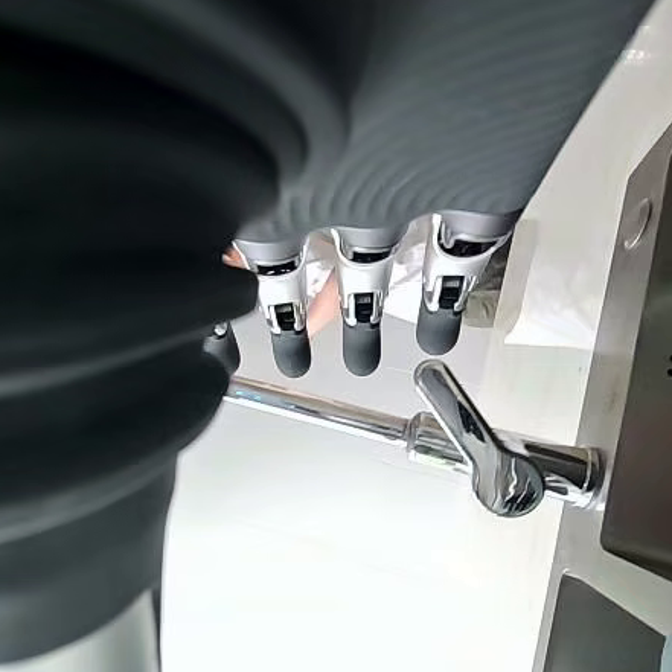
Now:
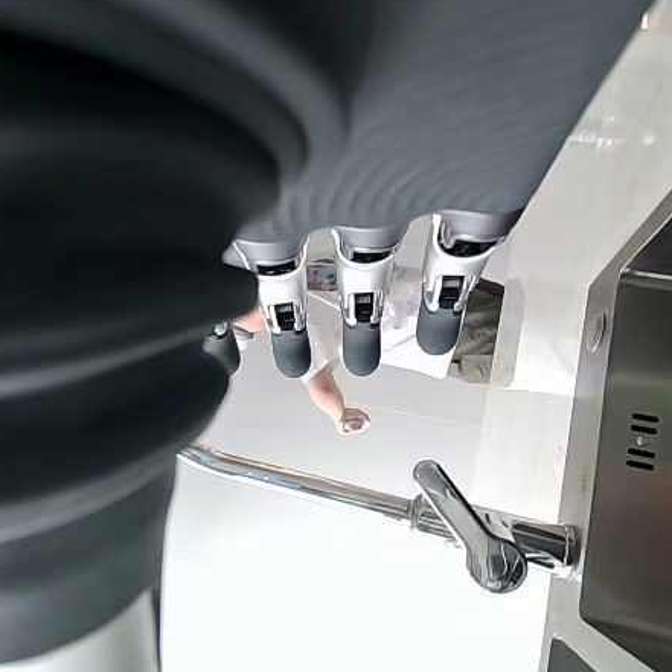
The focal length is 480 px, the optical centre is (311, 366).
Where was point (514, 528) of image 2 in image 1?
[526, 447]
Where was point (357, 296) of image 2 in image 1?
on the gripper
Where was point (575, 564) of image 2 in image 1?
[596, 490]
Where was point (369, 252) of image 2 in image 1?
on the gripper
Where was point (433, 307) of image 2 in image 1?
on the gripper
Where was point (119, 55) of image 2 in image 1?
on the gripper
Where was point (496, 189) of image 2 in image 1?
on the gripper
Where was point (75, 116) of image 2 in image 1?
on the gripper
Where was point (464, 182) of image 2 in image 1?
on the gripper
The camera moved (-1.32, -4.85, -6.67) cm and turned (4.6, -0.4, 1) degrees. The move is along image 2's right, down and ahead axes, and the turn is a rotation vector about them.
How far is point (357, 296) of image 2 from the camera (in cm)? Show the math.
In image 1: it moves with the camera, so can't triangulate
Depth by eye ≈ 17.0 cm
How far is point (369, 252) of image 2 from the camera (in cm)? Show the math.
In image 1: it moves with the camera, so can't triangulate
Depth by eye ≈ 14.6 cm
